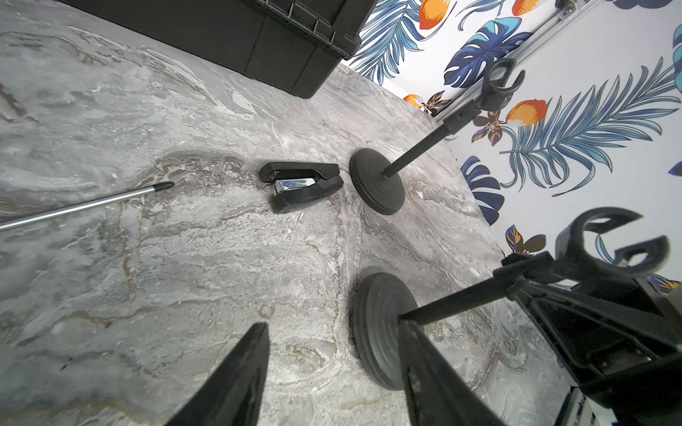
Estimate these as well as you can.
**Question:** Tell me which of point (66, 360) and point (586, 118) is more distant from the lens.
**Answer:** Point (586, 118).

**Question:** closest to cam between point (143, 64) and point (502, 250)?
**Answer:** Point (143, 64).

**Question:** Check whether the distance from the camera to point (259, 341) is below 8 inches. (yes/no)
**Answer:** Yes.

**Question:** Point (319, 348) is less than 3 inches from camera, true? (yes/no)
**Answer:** No.

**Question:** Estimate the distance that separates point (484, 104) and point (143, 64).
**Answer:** 14.6 inches.

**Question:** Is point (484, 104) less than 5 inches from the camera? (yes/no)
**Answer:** No.

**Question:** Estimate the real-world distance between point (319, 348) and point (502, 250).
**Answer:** 25.6 inches.

